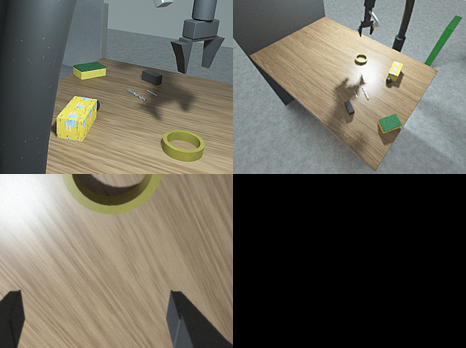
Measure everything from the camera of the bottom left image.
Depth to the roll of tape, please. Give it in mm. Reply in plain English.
Along the camera's viewing axis, the roll of tape is 323 millimetres out.
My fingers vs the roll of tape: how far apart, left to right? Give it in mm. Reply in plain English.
Relative to the jaws, the side-to-side position of the roll of tape is 28 millimetres to the right.
